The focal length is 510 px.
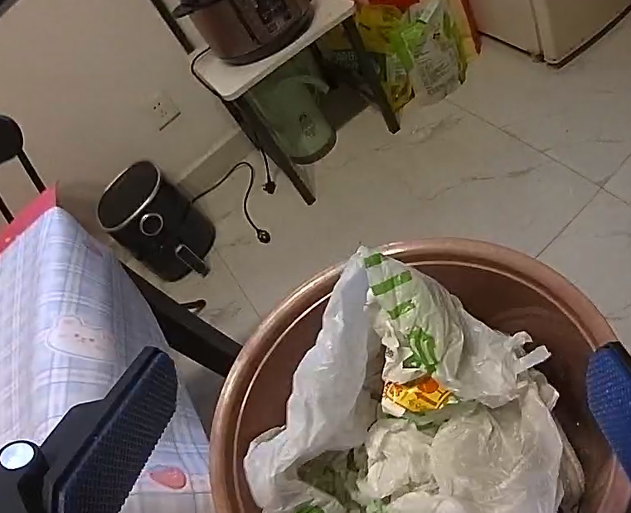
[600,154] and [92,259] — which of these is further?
[600,154]

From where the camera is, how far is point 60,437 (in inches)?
3.24

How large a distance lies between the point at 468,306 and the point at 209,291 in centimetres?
117.4

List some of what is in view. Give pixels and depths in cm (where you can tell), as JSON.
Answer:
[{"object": "crumpled white plastic bag", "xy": [448, 464]}, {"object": "dining table", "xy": [48, 356], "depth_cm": 36.6}, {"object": "pink trash bin", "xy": [580, 314], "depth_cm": 26.0}]

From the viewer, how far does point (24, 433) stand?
14.21 inches

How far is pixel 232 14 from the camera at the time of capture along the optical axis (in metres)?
1.019

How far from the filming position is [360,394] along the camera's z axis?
0.287 metres

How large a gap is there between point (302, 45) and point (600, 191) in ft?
2.554

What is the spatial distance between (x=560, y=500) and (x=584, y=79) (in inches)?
51.03

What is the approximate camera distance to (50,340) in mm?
381

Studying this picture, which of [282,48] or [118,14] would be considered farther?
[118,14]

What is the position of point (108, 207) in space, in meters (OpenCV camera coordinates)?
(-0.617, -0.131, 1.419)

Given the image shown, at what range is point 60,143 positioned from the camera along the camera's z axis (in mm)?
1355

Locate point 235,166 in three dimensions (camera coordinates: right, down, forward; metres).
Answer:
(-0.273, -0.296, 1.684)

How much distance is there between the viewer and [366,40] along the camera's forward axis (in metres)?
1.324

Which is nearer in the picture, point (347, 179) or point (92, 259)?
point (92, 259)

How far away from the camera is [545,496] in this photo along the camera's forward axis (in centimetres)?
25.9

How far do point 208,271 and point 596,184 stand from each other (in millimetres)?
1078
